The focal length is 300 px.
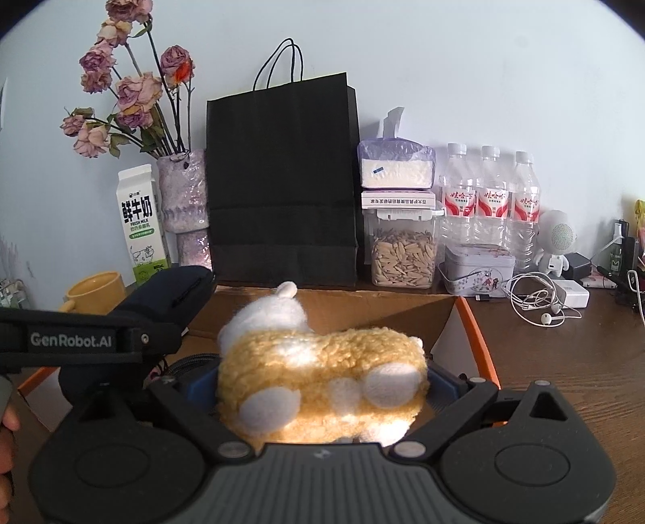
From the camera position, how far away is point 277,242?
18.72 inches

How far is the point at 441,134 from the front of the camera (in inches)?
17.29

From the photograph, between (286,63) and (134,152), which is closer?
(286,63)

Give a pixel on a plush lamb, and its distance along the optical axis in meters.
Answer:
(323,375), 0.107 meters

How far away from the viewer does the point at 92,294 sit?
0.31m

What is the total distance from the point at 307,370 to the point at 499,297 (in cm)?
39.4

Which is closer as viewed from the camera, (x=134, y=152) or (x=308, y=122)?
(x=308, y=122)

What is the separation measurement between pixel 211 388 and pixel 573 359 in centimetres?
35.9

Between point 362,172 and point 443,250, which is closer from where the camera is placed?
point 362,172

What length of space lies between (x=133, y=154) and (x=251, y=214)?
1.454ft

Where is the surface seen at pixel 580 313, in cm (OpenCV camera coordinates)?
(38.5, 3.4, 32.5)

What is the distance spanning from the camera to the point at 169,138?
0.46 metres

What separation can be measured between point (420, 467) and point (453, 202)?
0.47 metres

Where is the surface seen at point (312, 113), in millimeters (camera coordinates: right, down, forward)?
(-16, -258, 382)

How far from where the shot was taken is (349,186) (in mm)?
406

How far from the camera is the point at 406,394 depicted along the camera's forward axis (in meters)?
0.10

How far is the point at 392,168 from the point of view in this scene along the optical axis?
36.8 centimetres

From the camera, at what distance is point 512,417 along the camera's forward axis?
0.202 feet
